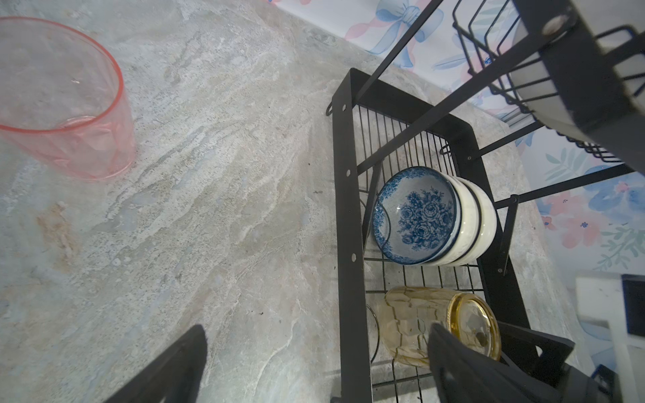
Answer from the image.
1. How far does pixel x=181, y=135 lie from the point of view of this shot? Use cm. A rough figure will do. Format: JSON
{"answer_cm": 26}
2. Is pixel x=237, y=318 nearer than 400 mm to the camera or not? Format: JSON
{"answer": true}
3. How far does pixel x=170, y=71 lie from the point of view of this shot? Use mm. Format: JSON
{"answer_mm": 276}
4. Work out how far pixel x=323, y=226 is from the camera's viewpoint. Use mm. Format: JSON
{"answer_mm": 302}
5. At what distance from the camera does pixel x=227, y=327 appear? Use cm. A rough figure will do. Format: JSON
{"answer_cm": 22}
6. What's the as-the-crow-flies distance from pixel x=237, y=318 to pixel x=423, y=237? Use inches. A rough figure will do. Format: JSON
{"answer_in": 10}
